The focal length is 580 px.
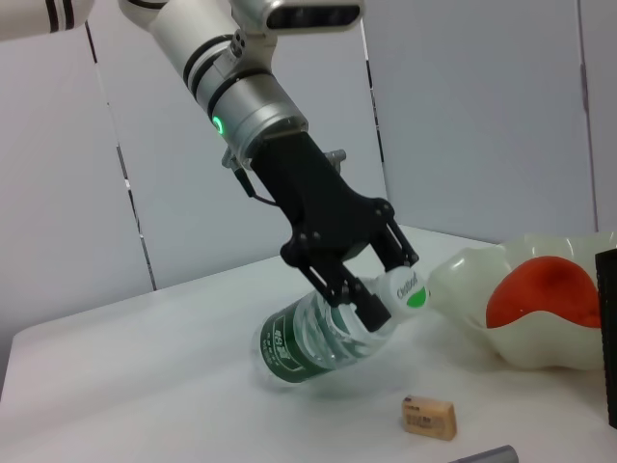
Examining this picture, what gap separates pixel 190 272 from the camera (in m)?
0.889

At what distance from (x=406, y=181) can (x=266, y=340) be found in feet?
1.737

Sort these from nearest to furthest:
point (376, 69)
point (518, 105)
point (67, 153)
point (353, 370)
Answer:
point (353, 370)
point (518, 105)
point (67, 153)
point (376, 69)

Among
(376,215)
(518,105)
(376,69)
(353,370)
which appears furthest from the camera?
(376,69)

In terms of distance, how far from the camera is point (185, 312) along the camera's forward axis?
72.9 centimetres

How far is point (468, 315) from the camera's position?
512 mm

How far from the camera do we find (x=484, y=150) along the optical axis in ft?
2.464

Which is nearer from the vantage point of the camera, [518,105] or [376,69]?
[518,105]

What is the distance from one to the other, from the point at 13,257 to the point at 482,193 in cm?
63.3

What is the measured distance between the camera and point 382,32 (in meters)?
0.879

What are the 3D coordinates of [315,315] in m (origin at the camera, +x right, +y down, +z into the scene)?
(0.001, 0.058, 0.406)

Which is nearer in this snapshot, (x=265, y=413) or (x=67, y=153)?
(x=265, y=413)

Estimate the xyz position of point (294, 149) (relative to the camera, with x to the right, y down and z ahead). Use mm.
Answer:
(-13, -53, 373)

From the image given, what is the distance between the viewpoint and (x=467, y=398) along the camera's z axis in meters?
0.417

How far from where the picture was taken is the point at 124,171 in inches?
32.74

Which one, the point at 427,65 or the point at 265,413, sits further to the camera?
the point at 427,65

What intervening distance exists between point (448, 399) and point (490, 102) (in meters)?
0.426

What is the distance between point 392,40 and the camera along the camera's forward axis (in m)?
0.862

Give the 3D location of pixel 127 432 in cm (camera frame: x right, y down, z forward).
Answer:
(-14.6, 15.6, 45.9)

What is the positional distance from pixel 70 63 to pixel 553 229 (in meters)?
0.647

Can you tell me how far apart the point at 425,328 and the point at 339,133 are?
466mm

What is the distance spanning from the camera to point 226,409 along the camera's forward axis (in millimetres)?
466

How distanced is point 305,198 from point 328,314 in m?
0.084
